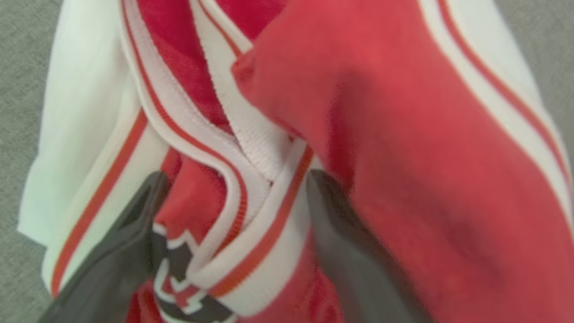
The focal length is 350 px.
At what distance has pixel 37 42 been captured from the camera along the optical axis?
0.117 m

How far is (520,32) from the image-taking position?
0.670 feet

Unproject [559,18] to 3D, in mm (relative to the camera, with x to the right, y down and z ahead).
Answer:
(158, -83, 219)

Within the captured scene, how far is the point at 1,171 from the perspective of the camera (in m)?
0.105

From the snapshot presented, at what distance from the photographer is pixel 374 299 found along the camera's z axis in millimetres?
69

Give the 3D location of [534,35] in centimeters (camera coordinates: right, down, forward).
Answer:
(13.7, -7.0, 20.8)

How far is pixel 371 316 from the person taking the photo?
0.221ft

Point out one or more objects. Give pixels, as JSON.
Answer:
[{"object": "black-and-white emblem", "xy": [186, 294]}]

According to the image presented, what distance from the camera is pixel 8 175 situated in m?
0.106

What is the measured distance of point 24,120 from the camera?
0.363 ft

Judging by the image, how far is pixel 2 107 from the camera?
0.109 metres
